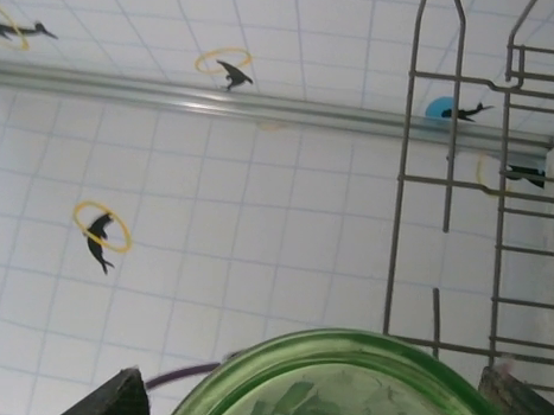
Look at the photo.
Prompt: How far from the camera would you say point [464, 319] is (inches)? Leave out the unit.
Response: 26.6

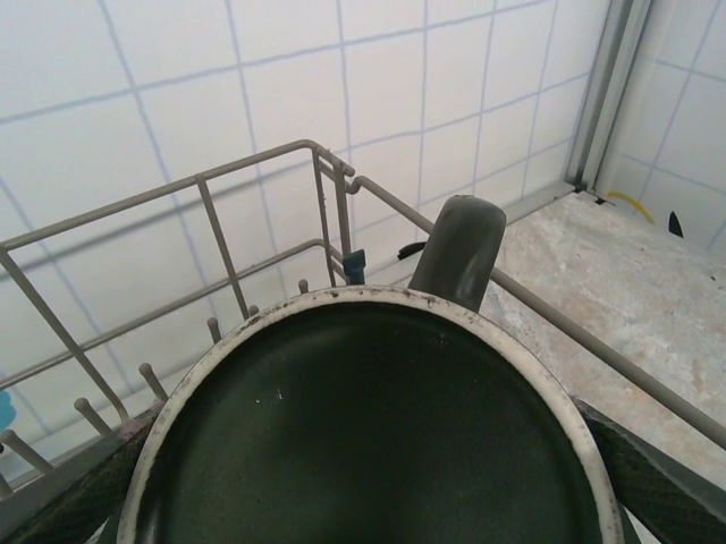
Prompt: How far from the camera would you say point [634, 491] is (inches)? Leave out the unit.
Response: 2.7

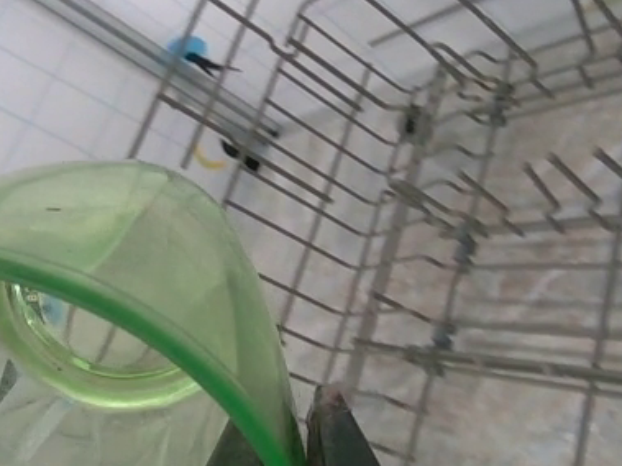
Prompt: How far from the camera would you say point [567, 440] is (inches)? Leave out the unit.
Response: 14.5

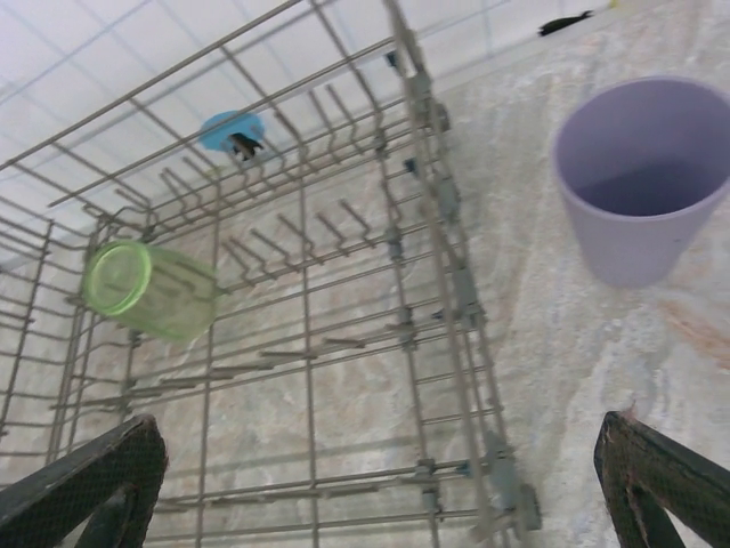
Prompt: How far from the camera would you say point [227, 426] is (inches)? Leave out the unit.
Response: 16.5

